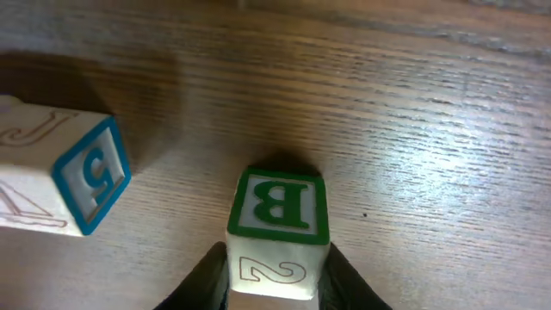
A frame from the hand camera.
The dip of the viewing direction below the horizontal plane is 53°.
